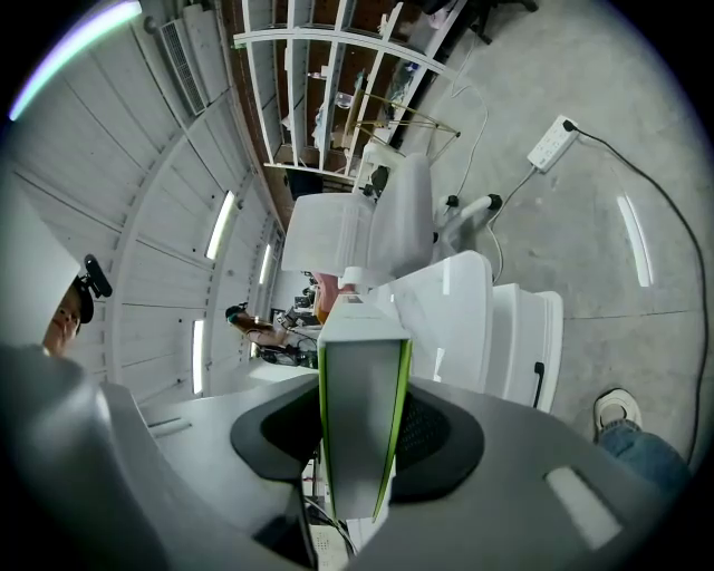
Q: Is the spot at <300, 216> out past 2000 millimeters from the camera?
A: no
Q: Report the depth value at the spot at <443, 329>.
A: about 212 millimeters
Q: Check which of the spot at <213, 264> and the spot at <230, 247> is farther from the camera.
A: the spot at <230, 247>
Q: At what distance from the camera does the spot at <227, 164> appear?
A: about 2237 millimeters
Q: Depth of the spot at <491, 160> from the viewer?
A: about 517 millimeters
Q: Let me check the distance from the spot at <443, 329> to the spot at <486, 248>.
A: about 577 millimeters
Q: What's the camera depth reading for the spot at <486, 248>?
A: about 564 millimeters
